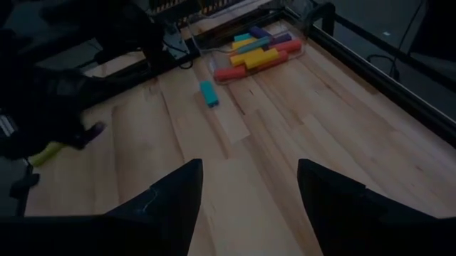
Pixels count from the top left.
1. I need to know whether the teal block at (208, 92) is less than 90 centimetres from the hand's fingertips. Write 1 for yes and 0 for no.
1
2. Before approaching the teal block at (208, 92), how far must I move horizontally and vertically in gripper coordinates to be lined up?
left by 5.9 centimetres; down by 4.9 centimetres
